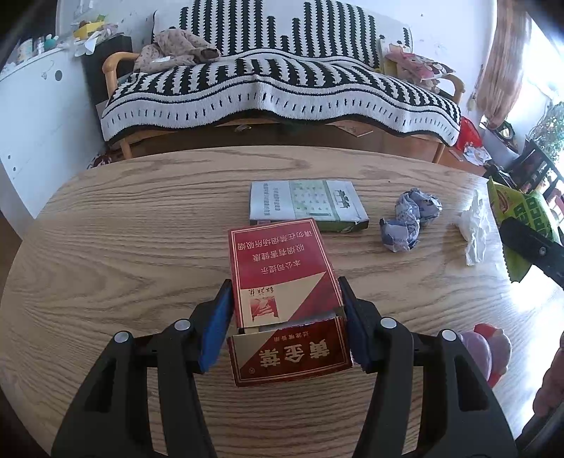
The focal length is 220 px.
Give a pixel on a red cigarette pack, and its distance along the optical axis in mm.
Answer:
(282, 275), 114 mm

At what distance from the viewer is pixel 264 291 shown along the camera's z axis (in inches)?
4.27

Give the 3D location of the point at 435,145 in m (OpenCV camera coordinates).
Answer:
(0.971, -0.526, 1.061)

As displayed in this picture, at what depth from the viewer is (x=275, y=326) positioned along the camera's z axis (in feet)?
0.317

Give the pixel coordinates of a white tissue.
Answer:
[474, 226]

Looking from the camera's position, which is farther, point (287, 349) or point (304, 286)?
point (304, 286)

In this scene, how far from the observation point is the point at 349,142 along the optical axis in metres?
1.294

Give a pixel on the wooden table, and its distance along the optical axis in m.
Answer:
[123,229], 0.175 m

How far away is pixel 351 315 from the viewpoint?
90 millimetres

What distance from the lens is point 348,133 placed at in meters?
1.356

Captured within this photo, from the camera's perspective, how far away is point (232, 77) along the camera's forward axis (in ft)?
1.904

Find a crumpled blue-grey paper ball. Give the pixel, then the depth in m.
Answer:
(411, 220), 0.168 m

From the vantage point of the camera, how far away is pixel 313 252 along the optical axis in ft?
0.400

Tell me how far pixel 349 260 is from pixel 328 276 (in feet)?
0.219

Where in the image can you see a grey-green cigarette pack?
(307,206)

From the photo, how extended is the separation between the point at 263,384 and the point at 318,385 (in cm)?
5.1

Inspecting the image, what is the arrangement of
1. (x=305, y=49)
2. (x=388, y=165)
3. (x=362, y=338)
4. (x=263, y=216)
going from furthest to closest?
(x=305, y=49), (x=388, y=165), (x=263, y=216), (x=362, y=338)

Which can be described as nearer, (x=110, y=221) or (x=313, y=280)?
(x=313, y=280)

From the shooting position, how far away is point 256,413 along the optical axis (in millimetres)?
95

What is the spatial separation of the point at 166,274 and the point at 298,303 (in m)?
0.110

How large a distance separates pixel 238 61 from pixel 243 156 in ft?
2.153

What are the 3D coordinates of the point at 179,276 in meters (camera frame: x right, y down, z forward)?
(-0.079, 0.037, 0.152)
